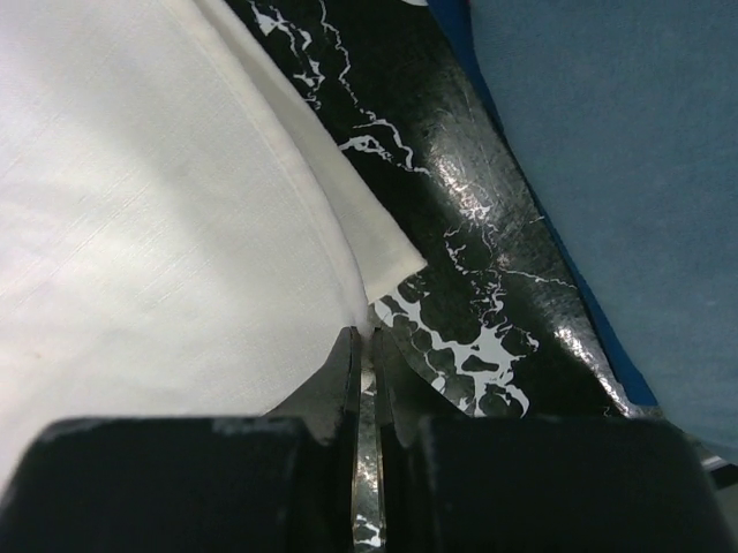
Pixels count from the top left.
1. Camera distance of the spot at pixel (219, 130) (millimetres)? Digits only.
164
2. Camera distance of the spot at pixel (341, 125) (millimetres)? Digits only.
166
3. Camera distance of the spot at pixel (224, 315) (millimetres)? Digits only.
195
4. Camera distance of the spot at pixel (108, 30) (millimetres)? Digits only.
151
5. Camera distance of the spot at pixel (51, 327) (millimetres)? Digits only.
206
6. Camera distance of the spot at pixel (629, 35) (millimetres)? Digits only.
112
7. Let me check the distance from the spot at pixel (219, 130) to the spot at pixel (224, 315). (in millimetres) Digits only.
77
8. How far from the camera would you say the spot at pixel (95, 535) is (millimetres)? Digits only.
29
